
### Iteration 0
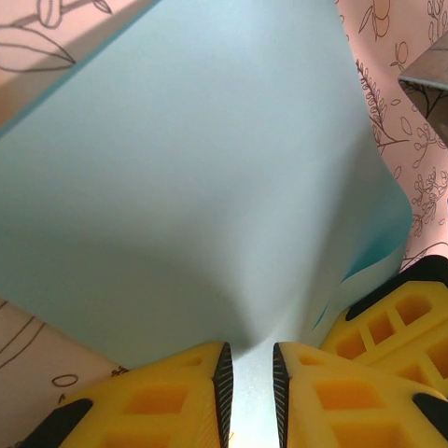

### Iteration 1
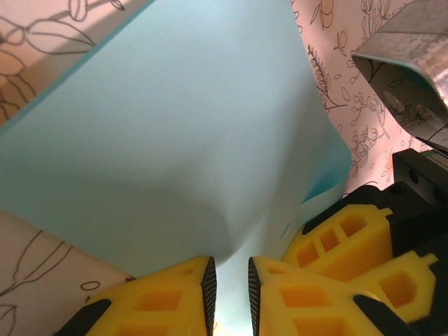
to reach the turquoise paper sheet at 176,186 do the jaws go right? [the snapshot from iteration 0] no
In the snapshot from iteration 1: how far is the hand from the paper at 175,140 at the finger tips around 0.049 m
